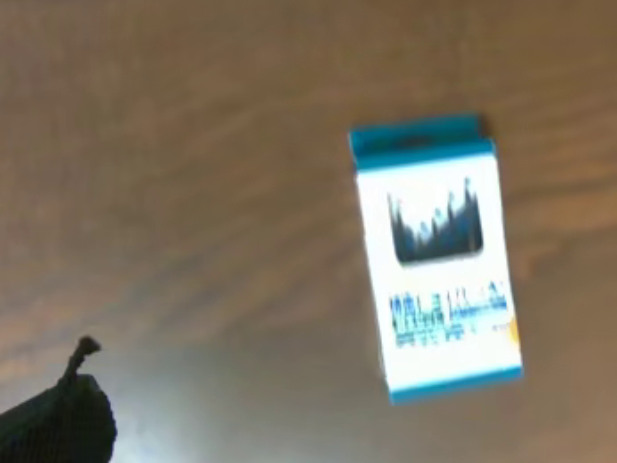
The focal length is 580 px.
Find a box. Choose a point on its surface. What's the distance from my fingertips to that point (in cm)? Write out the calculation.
Where the fingertips would meet: pixel (382, 423), depth ≈ 9.5 cm
Box: pixel (427, 161), depth ≈ 30.9 cm
Ahead = object depth - fingertip depth = 30.9 - 9.5 = 21.4 cm
Right of the fingertips ≈ 2.3 cm
Down from the fingertips ≈ -6.1 cm
Straight-line distance = √(ahead² + right² + down²) = √(21.4² + 2.3² + (-6.1)²) = 22.4 cm
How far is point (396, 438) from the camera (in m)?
0.333
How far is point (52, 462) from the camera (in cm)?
8.2
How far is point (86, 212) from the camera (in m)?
0.305
